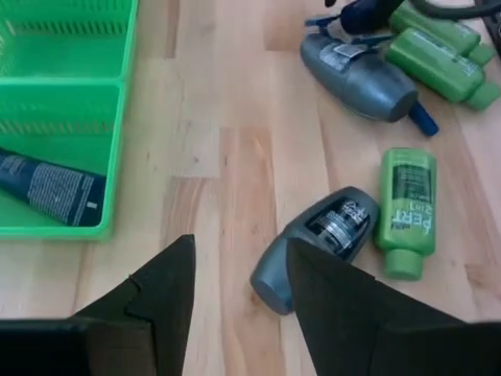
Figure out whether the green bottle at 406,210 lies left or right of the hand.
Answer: right
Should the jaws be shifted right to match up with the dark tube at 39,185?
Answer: no
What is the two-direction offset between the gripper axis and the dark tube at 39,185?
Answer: left by 13.0 cm, down by 2.0 cm
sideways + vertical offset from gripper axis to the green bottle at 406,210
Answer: right by 12.6 cm, down by 3.7 cm
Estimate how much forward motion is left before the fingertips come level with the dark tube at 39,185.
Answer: about 12.4 cm
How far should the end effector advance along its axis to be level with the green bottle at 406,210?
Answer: about 12.0 cm
